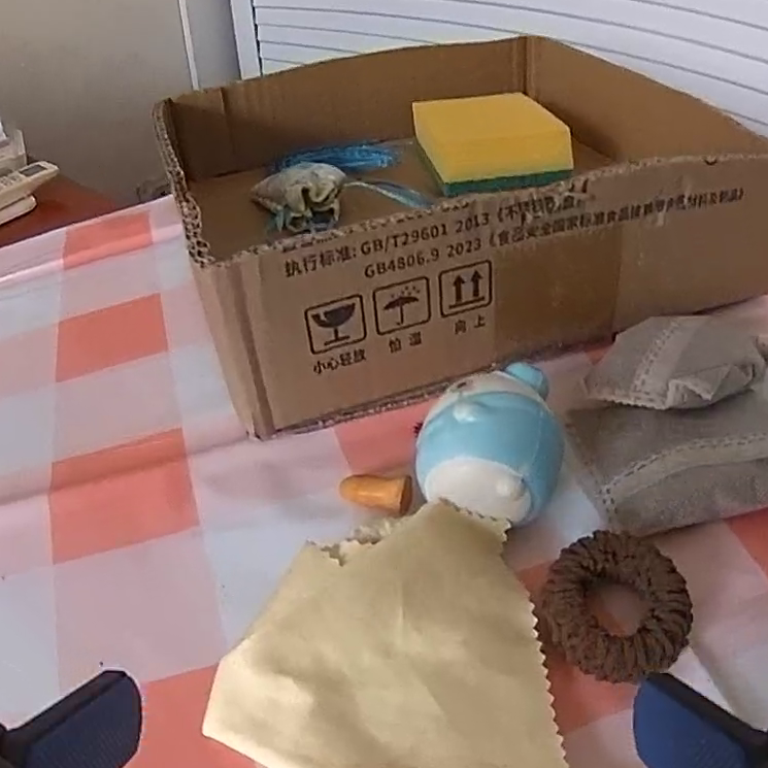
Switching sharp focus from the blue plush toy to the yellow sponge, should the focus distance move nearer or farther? farther
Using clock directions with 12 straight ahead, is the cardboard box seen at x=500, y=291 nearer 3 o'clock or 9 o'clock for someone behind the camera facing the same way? 3 o'clock
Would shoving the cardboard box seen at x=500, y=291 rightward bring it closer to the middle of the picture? no
